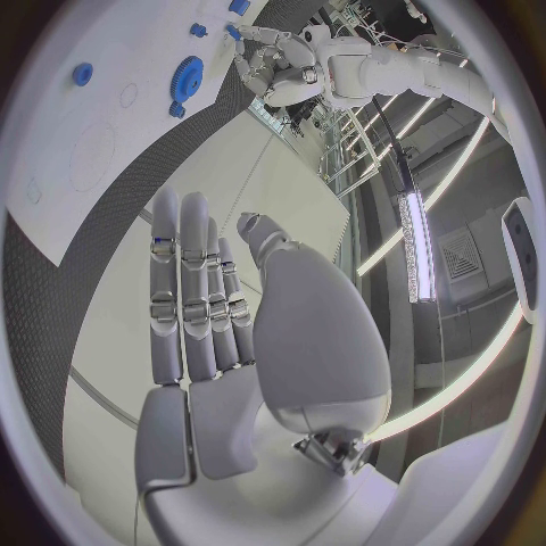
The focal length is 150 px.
(1) Between the spot at pixel (143,182) and the spot at pixel (222,168), which is further from where the shot was taken?
Solution: the spot at pixel (222,168)
(2) Which of the spot at pixel (209,193) or the spot at pixel (371,211) is the shorter distance from the camera?
Solution: the spot at pixel (209,193)
(3) Judging by depth only, is the spot at pixel (138,365) nearer to the viewer than the spot at pixel (317,154)? True or false?
Solution: true
